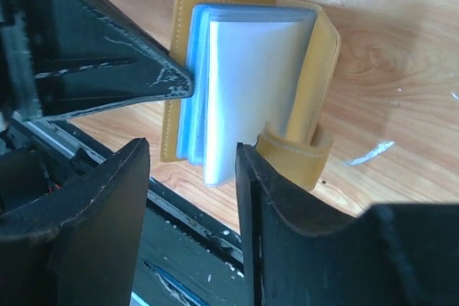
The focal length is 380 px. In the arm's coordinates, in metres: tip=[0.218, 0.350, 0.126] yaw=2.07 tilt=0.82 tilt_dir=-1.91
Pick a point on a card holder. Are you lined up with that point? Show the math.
Card holder: pixel (294, 148)
Going straight down, the gripper lands at: (281, 98)
Gap right in the image ≈ 0.017 m
Gap up in the image ≈ -0.019 m
Image right, in the arm's axes = (cos(yaw), sin(yaw)) = (cos(2.07), sin(2.07)) = (-0.479, 0.878)
Image up, in the arm's axes = (-sin(yaw), cos(yaw)) = (-0.878, -0.479)
Move = gap right · image right + gap up · image up = 0.017 · (-0.479, 0.878) + (-0.019) · (-0.878, -0.479) = (0.009, 0.024) m
Goal = tip + move = (0.218, 0.350) + (0.009, 0.024) = (0.227, 0.374) m
Distance to move = √(0.009² + 0.024²) = 0.026 m
Lined up (within 0.02 m)? 0.026 ≥ 0.02, so no
